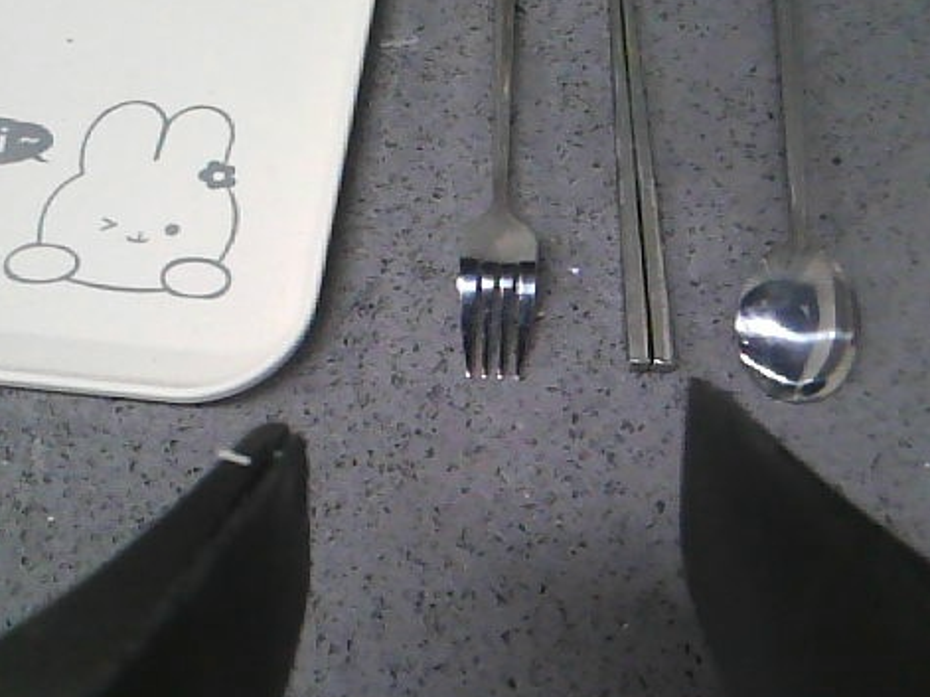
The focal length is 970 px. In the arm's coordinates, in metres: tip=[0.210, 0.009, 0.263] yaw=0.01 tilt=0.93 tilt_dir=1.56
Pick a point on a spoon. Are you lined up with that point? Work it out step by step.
Spoon: at (796, 265)
Spot straight below the gripper: (493, 680)
Error right in the picture ≈ 0.098 m
Error up in the picture ≈ 0.119 m
Picture right, in the arm's axes = (cos(yaw), sin(yaw)) = (cos(0.01), sin(0.01)) = (1.000, 0.010)
Picture up, in the arm's axes = (-sin(yaw), cos(yaw)) = (-0.010, 1.000)
Move = error right * picture right + error up * picture up = 0.098 * (1.000, 0.010) + 0.119 * (-0.010, 1.000) = (0.097, 0.120) m
Goal = tip + move = (0.210, 0.009) + (0.097, 0.120) = (0.307, 0.129) m
Length of the move = sqrt(0.097^2 + 0.120^2) = 0.154 m
Lined up (within 0.02 m)? 0.154 >= 0.02, so no
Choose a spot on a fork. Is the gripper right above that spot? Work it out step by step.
Fork: at (504, 178)
Spot straight below the gripper: (493, 680)
Error right in the picture ≈ 0.005 m
Error up in the picture ≈ 0.149 m
Picture right, in the arm's axes = (cos(yaw), sin(yaw)) = (cos(0.01), sin(0.01)) = (1.000, 0.010)
Picture up, in the arm's axes = (-sin(yaw), cos(yaw)) = (-0.010, 1.000)
Move = error right * picture right + error up * picture up = 0.005 * (1.000, 0.010) + 0.149 * (-0.010, 1.000) = (0.004, 0.149) m
Goal = tip + move = (0.210, 0.009) + (0.004, 0.149) = (0.214, 0.158) m
Length of the move = sqrt(0.004^2 + 0.149^2) = 0.149 m
Lined up (within 0.02 m)? 0.149 >= 0.02, so no
